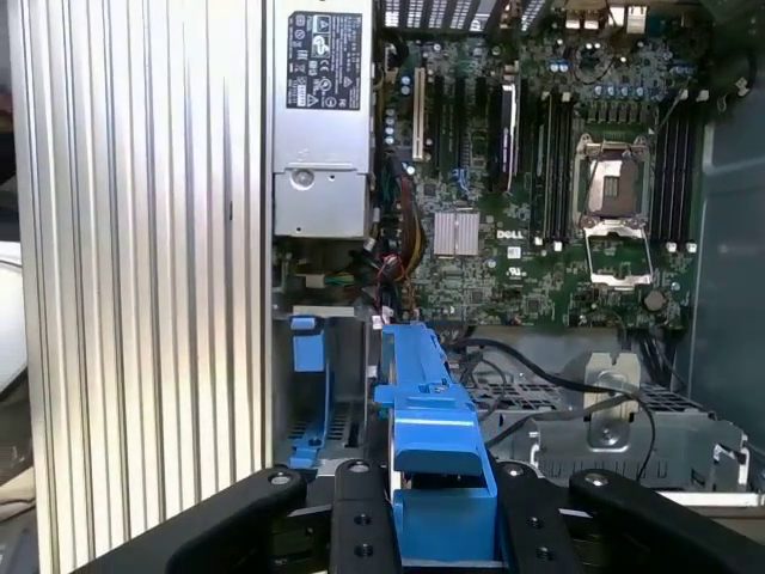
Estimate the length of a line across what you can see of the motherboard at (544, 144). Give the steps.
Real span: about 29.5 cm
Opposite edges: (544, 32), (544, 325)
Span in pixels = 325 - 32 = 293 px
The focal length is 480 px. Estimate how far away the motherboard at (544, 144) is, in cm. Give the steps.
Distance from the camera = focal length * real span / span in pixels = 480 * 29.5 / 293 = 48.3 cm
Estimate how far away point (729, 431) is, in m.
0.37
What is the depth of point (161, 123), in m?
0.50
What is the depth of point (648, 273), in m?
0.49
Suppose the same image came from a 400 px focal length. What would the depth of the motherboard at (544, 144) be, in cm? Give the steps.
Distance from the camera = focal length * real span / span in pixels = 400 * 29.5 / 293 = 40.3 cm
